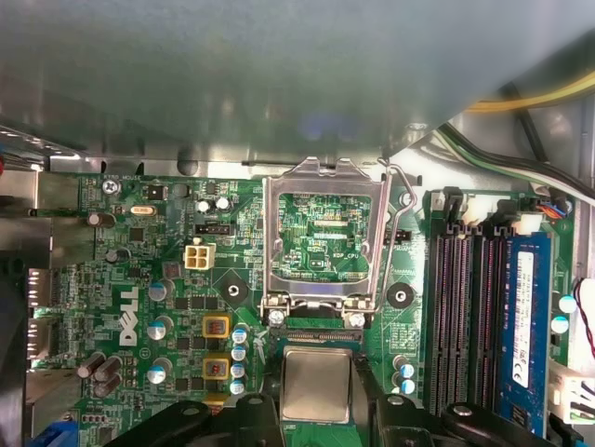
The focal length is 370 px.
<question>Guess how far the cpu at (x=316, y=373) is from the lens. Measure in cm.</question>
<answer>15.9</answer>
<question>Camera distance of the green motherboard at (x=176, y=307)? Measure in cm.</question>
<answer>16.5</answer>
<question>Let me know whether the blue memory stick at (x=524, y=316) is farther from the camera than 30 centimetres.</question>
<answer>No.</answer>
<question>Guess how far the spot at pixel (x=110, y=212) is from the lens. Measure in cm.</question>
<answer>16.4</answer>
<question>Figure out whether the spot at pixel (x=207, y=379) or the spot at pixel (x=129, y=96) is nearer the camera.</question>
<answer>spot at pixel (x=129, y=96)</answer>
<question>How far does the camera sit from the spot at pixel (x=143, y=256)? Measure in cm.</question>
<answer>16.5</answer>
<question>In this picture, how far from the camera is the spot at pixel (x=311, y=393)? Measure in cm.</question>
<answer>15.9</answer>
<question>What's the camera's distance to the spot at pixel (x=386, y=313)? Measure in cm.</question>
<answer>17.0</answer>
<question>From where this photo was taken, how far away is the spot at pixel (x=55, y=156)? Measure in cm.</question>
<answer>17.0</answer>
